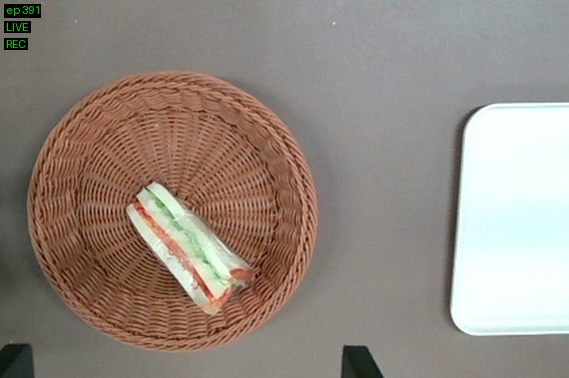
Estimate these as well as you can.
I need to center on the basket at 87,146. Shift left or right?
left

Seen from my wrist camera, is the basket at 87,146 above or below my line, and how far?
up 2.8 centimeters

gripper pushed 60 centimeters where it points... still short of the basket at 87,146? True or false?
false

